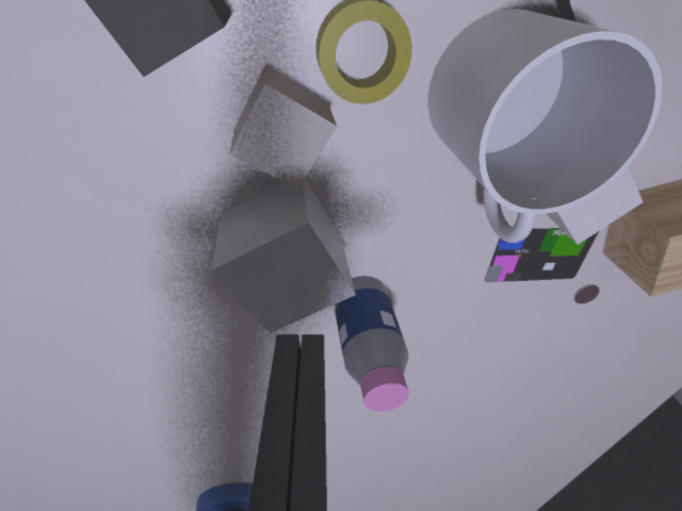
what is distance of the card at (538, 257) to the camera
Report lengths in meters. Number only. 0.341
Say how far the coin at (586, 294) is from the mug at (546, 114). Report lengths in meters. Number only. 0.195
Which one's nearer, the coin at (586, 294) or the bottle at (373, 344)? bottle
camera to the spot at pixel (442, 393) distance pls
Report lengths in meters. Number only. 0.444
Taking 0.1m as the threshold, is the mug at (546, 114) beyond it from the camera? yes
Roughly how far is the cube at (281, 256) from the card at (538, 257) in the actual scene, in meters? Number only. 0.228
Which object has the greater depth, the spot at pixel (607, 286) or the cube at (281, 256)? spot at pixel (607, 286)
